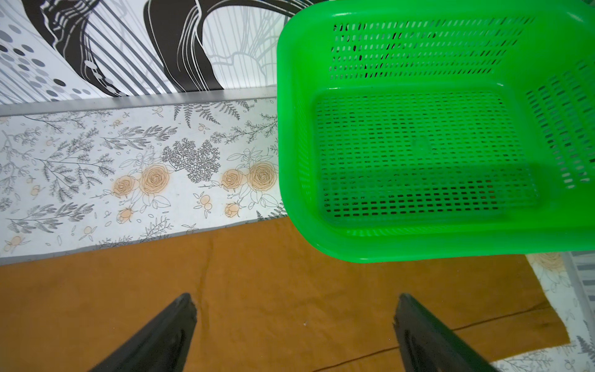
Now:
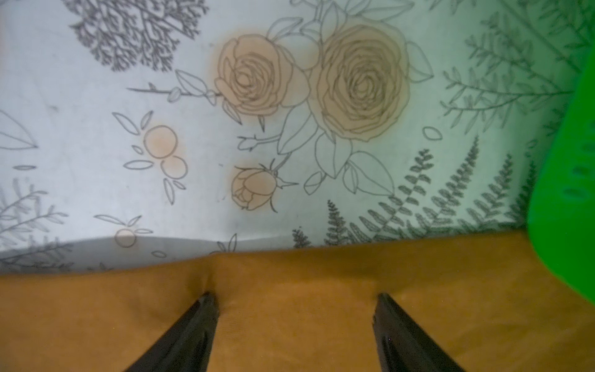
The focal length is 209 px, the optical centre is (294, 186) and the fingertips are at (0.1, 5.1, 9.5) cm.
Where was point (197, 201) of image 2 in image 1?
[214, 216]
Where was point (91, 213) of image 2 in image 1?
[180, 224]
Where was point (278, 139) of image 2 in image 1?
[239, 194]
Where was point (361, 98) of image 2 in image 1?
[262, 179]
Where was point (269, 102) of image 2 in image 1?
[236, 184]
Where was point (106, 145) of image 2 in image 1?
[189, 202]
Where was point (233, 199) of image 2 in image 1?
[225, 214]
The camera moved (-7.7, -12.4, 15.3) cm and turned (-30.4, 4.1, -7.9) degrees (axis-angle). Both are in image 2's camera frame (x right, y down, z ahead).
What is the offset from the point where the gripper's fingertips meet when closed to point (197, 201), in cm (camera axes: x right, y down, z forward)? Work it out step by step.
Same point in image 1: (214, 216)
Lens distortion: small
Without the rotation = (214, 216) rotated by (30.4, -4.1, 7.9) degrees = (193, 85)
Disparity in y = 85 − 201 = -116 px
Pixels from centre = 85 − 186 = -101 px
Depth = (focal length × move down − pixels from centre × move ahead) / disparity = (209 × (-12.4) − (-101) × 15.3) / (-116) = (-2591.6 − (-1545.3)) / (-116) = -1046.3 / (-116) = 9.0 cm
Right of the camera = (x − centre x) × depth / focal length = (197 − 294) × 9.0 / 209 = -4.2 cm
Down from the camera = (y − centre y) × depth / focal length = (201 − 186) × 9.0 / 209 = 0.6 cm
From the fingertips = (right, down, depth) − fingertips = (-4.2, 0.6, 9.0) − (0.1, 5.1, 9.5) = (-4.3, -4.5, -0.5) cm
Between the fingers? no
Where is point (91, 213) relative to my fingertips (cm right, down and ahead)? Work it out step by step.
Same point in image 1: (180, 224)
Lens distortion: small
Without the rotation = (180, 224) rotated by (30.4, -4.1, 7.9) degrees = (154, 89)
Disparity in y = 89 − 213 = -124 px
Pixels from centre = 89 − 186 = -97 px
Depth = (focal length × move down − pixels from centre × move ahead) / disparity = (209 × (-12.4) − (-97) × 15.3) / (-124) = (-2591.6 − (-1484.1)) / (-124) = -1107.5 / (-124) = 8.9 cm
Right of the camera = (x − centre x) × depth / focal length = (91 − 294) × 8.9 / 209 = -8.6 cm
Down from the camera = (y − centre y) × depth / focal length = (213 − 186) × 8.9 / 209 = 1.1 cm
From the fingertips = (right, down, depth) − fingertips = (-8.6, 1.1, 8.9) − (0.1, 5.1, 9.5) = (-8.7, -4.0, -0.6) cm
Between the fingers? no
